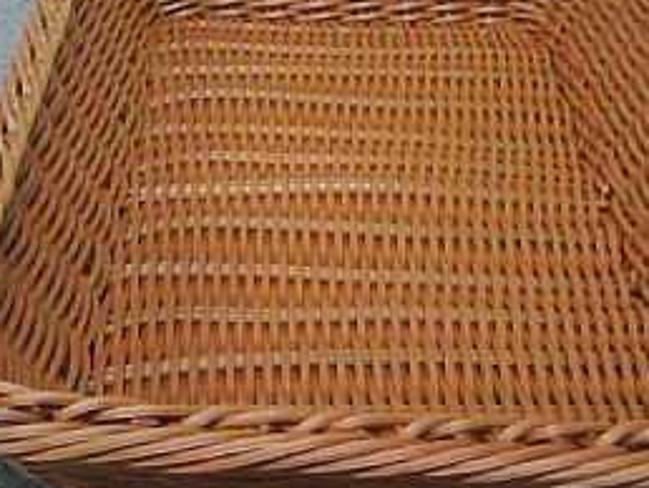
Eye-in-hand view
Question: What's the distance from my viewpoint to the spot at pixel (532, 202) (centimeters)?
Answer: 43.9

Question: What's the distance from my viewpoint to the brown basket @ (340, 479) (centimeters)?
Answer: 26.4

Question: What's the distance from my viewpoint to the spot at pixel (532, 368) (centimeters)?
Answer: 37.3

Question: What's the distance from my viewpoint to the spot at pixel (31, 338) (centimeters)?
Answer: 32.6

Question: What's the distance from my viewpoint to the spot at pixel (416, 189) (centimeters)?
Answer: 44.1

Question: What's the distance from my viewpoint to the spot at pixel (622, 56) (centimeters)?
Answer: 46.8

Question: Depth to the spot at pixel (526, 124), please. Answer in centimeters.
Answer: 48.1

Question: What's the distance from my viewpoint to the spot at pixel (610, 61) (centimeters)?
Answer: 47.4

